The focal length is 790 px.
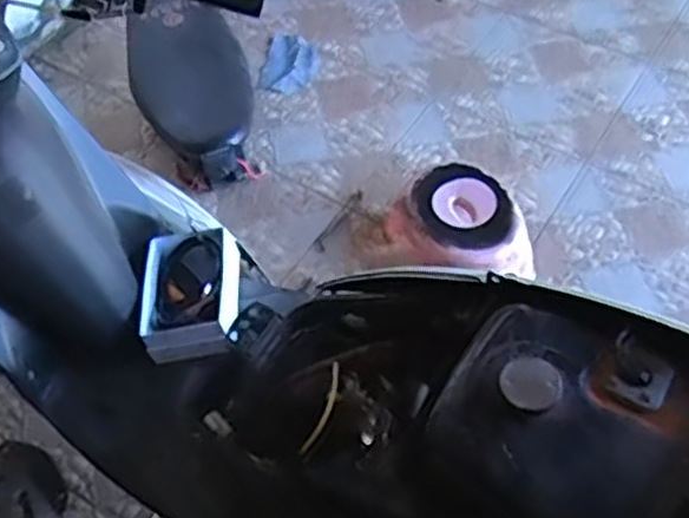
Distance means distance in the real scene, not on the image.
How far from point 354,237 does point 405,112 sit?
16.52 inches

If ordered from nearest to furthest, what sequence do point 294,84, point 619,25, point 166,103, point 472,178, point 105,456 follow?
point 105,456 → point 472,178 → point 166,103 → point 294,84 → point 619,25

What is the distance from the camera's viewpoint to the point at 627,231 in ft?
5.91

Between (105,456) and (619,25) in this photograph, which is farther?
(619,25)

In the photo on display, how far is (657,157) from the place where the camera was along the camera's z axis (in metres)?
1.97

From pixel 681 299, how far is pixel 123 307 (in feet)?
3.72

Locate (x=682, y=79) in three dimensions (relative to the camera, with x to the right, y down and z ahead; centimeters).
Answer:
(93.7, -49.7, 219.7)

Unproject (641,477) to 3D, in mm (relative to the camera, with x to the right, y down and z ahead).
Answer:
(249, 183, 669)

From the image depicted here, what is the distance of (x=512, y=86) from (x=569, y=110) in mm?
168

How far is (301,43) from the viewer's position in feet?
7.31

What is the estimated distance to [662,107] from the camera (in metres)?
2.10

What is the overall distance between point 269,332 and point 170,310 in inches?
15.50

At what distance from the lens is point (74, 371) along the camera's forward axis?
48.19 inches

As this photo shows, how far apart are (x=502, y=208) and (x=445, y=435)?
0.98m

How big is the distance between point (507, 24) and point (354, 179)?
78.2 cm

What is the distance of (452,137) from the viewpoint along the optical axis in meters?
2.00

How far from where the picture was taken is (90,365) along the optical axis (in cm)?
123.2

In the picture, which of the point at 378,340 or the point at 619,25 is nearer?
the point at 378,340

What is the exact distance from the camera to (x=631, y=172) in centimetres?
193.0

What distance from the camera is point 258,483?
0.94 meters

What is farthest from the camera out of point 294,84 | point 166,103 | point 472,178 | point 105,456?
point 294,84

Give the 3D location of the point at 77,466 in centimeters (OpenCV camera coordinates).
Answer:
(-48.9, 38.0, 146.0)

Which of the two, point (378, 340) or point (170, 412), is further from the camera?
point (170, 412)
